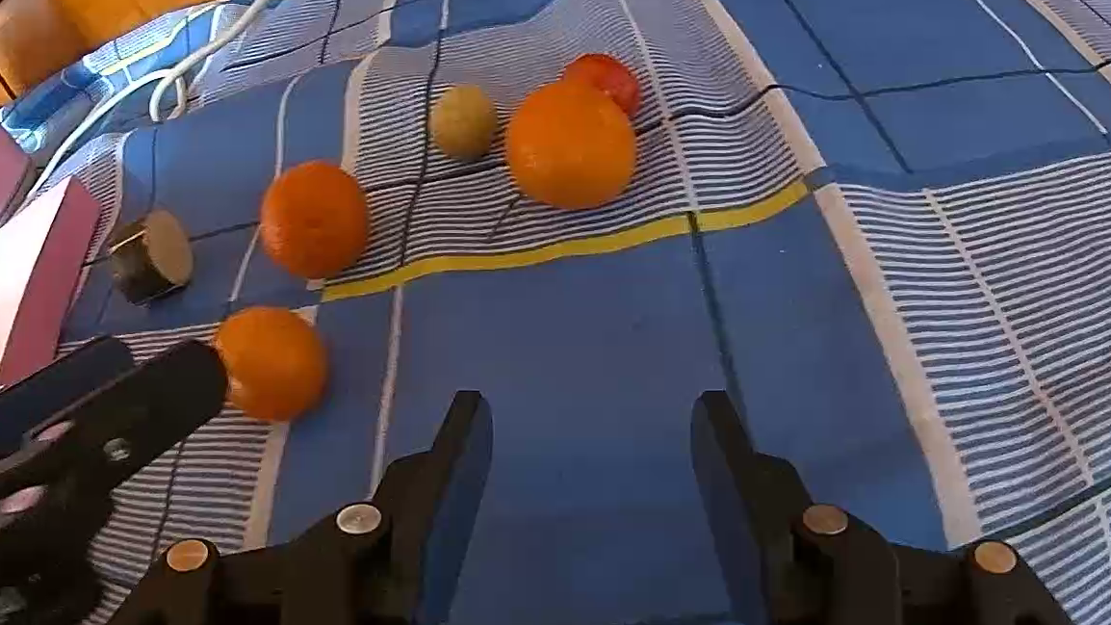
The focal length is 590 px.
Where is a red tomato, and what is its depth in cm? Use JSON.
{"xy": [605, 72], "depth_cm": 19.3}
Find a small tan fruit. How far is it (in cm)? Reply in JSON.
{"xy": [466, 120], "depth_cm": 20.8}
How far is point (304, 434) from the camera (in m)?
0.151
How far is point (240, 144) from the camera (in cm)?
25.1
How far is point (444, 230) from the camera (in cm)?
19.2
